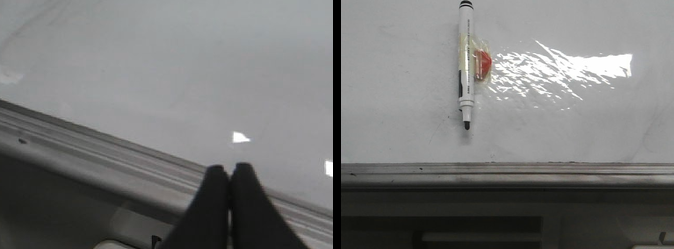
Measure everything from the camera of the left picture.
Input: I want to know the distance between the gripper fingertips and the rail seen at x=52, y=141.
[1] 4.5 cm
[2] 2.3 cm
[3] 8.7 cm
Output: 3
